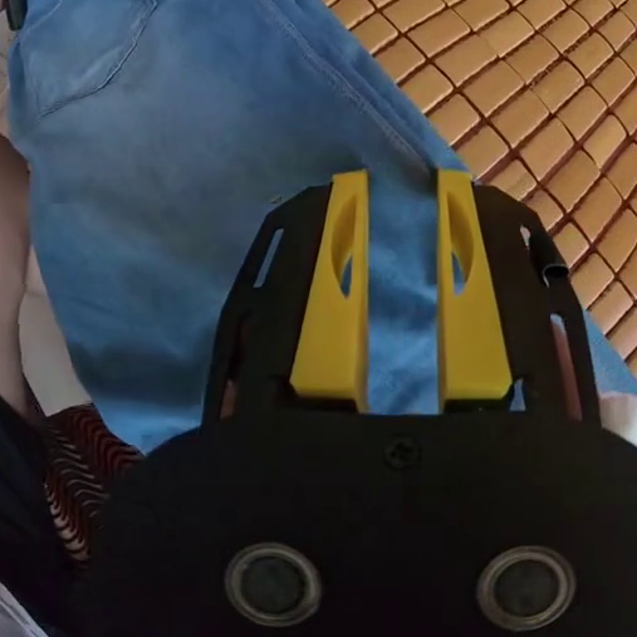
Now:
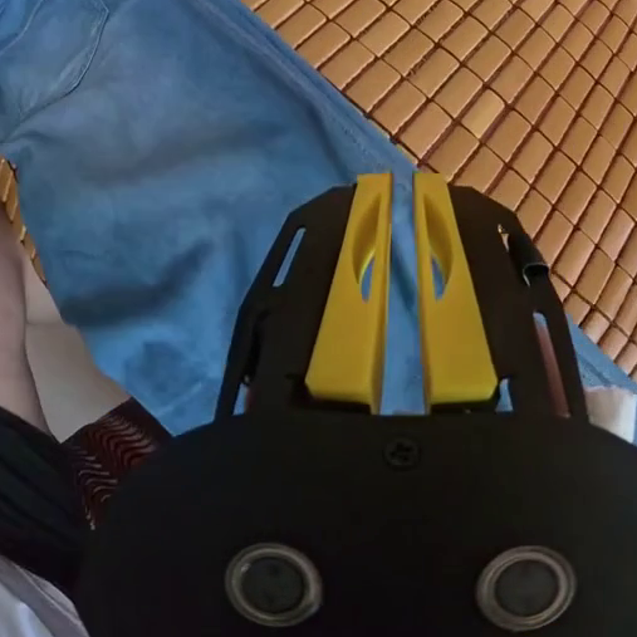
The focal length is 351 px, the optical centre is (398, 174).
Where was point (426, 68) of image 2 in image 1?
[551, 78]
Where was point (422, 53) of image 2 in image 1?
[547, 61]
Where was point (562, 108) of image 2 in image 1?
out of view
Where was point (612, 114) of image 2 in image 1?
out of view
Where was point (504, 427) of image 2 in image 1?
on the gripper
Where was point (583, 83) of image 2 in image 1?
out of view
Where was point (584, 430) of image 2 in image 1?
on the gripper
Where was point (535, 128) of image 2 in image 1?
out of view
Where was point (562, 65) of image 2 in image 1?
out of view
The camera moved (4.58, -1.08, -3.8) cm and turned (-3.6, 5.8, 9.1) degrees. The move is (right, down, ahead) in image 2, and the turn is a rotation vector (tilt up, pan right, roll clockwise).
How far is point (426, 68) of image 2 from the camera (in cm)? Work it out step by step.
In image 1: (551, 78)
Lens distortion: too large to triangulate
Depth by eye ≈ 25.8 cm
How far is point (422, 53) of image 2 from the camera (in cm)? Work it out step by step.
In image 1: (547, 61)
Lens distortion: too large to triangulate
Depth by eye ≈ 25.9 cm
